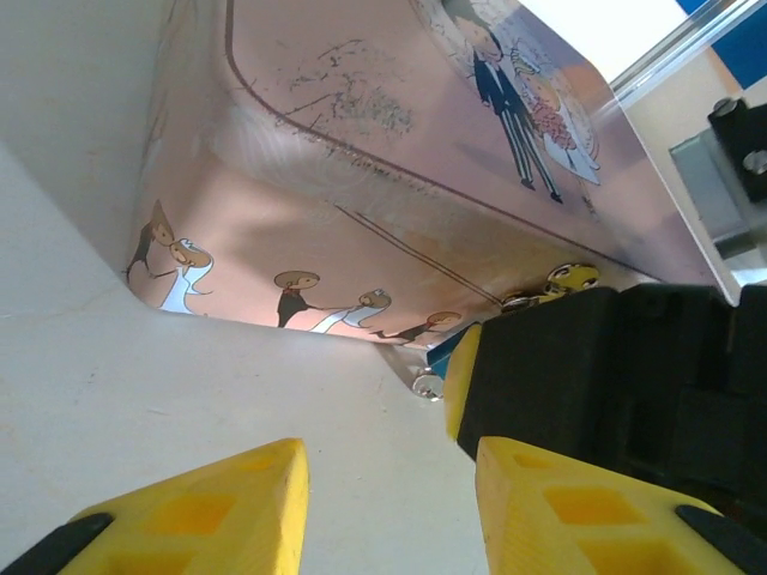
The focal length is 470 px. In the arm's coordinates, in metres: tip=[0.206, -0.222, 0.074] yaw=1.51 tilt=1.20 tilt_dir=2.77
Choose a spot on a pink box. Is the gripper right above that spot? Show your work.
Pink box: pixel (396, 157)
Spot straight below the gripper: (255, 513)
Error right in the picture: about -0.013 m (measured parallel to the ground, though from here the point appears right of the landing spot)
Error up in the picture: about 0.064 m
Picture right, in the arm's axes = (cos(yaw), sin(yaw)) = (cos(1.51), sin(1.51)) = (0.061, 0.998)
Picture up, in the arm's axes = (-sin(yaw), cos(yaw)) = (-0.998, 0.061)
Move = error right * picture right + error up * picture up = -0.013 * (0.061, 0.998) + 0.064 * (-0.998, 0.061) = (-0.065, -0.009) m
Goal = tip + move = (0.206, -0.222) + (-0.065, -0.009) = (0.141, -0.231) m
Distance to move = sqrt((-0.065)^2 + (-0.009)^2) = 0.066 m
Lined up (within 0.02 m)? 0.066 >= 0.02, so no
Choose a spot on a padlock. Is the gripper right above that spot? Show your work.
Padlock: pixel (434, 361)
Spot straight below the gripper: (255, 513)
Error right in the picture: about 0.062 m
Error up in the picture: about 0.063 m
Picture right, in the arm's axes = (cos(yaw), sin(yaw)) = (cos(1.51), sin(1.51)) = (0.061, 0.998)
Picture up, in the arm's axes = (-sin(yaw), cos(yaw)) = (-0.998, 0.061)
Move = error right * picture right + error up * picture up = 0.062 * (0.061, 0.998) + 0.063 * (-0.998, 0.061) = (-0.059, 0.066) m
Goal = tip + move = (0.206, -0.222) + (-0.059, 0.066) = (0.147, -0.156) m
Distance to move = sqrt((-0.059)^2 + 0.066^2) = 0.089 m
Lined up (within 0.02 m)? 0.089 >= 0.02, so no
